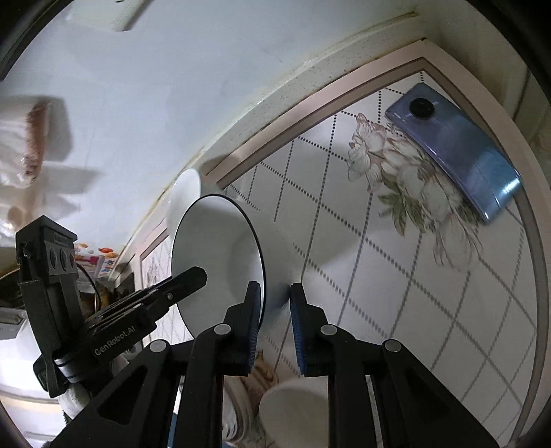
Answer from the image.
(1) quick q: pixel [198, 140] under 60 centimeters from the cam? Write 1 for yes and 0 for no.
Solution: 1
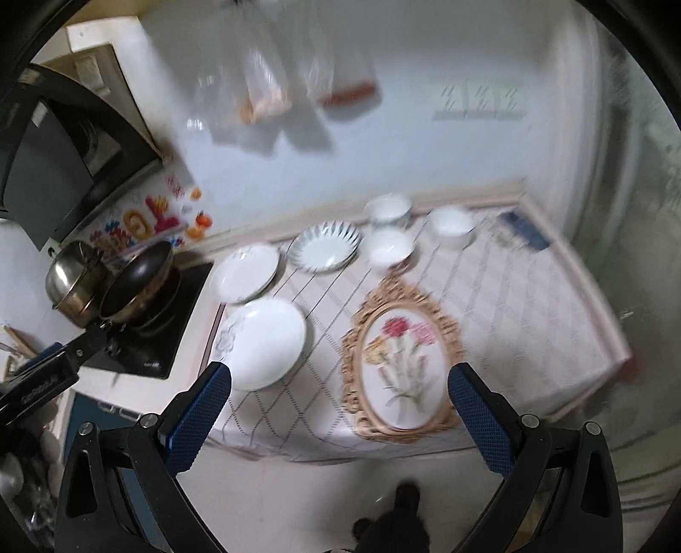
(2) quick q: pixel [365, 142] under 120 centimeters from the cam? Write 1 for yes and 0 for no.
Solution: 1
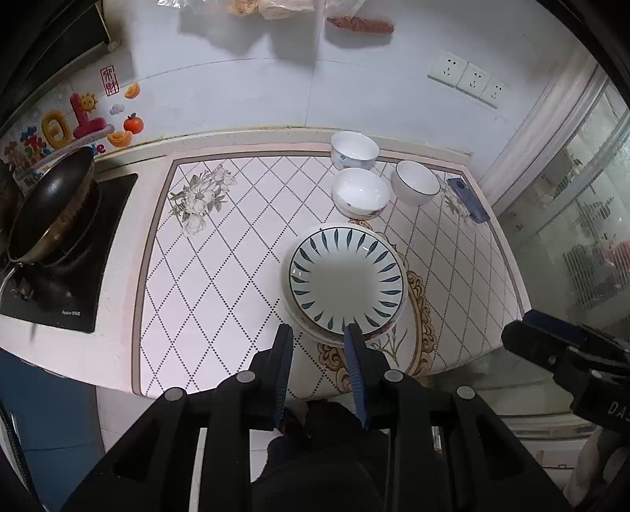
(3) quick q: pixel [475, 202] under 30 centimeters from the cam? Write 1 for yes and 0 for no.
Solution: 0
